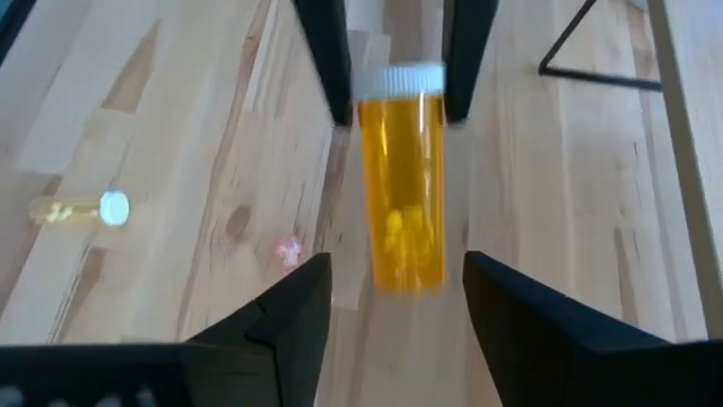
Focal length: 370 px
| viewer distance to pixel 207,274 (cm) | 29.2 |
| deeper object, pixel 269,303 vs pixel 467,187 | pixel 467,187 |
| pixel 290,331 camera distance (cm) | 6.6 |
| Euclidean distance pixel 207,274 to pixel 297,100 (cm) | 17.7 |
| measured depth of pixel 576,85 (cm) | 38.0 |
| more distant: pixel 297,100 or pixel 540,351 | pixel 297,100 |
| spatial distance pixel 540,351 to pixel 269,303 (cm) | 5.3 |
